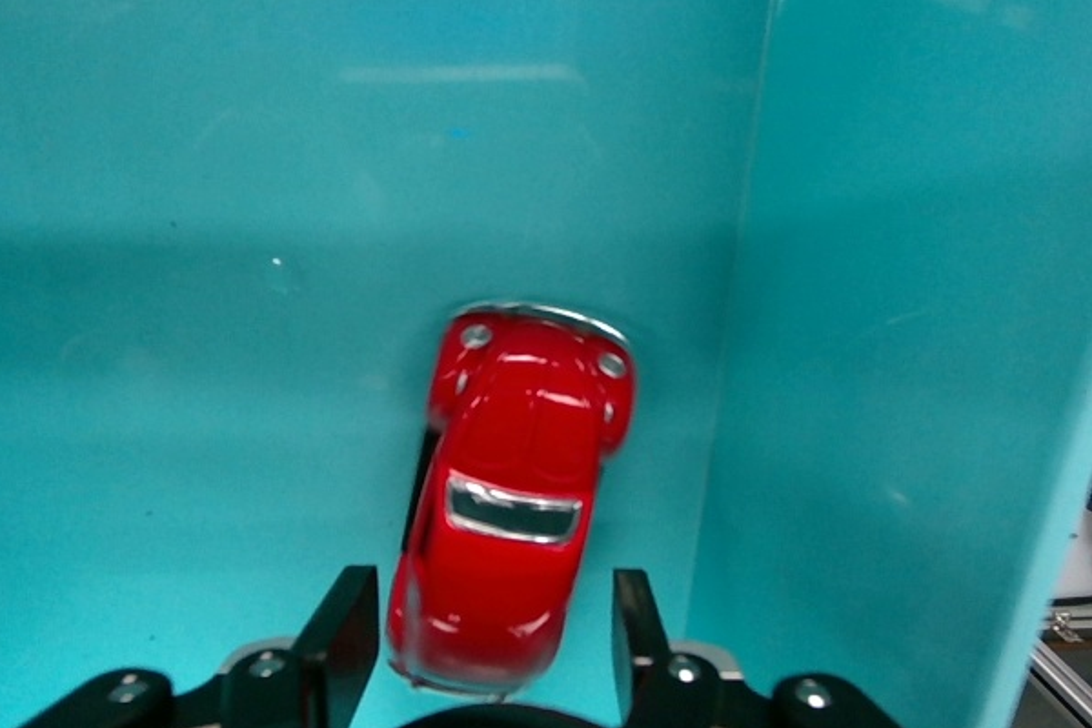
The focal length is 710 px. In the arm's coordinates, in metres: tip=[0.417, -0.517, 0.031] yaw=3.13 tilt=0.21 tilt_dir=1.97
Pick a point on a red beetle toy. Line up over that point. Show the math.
Red beetle toy: at (530, 401)
Going straight down, the gripper lands at: (498, 605)
Error right in the image ≈ 0.009 m
Error up in the image ≈ 0.048 m
Image right, in the arm's axes = (cos(yaw), sin(yaw)) = (cos(3.13), sin(3.13)) = (-1.000, 0.012)
Image up, in the arm's axes = (-sin(yaw), cos(yaw)) = (-0.012, -1.000)
Move = error right · image right + error up · image up = 0.009 · (-1.000, 0.012) + 0.048 · (-0.012, -1.000) = (-0.010, -0.048) m
Goal = tip + move = (0.417, -0.517) + (-0.010, -0.048) = (0.407, -0.565) m
Distance to move = √((-0.010)² + (-0.048)²) = 0.049 m
Lined up before moving (within 0.02 m)? 0.049 ≥ 0.02, so no
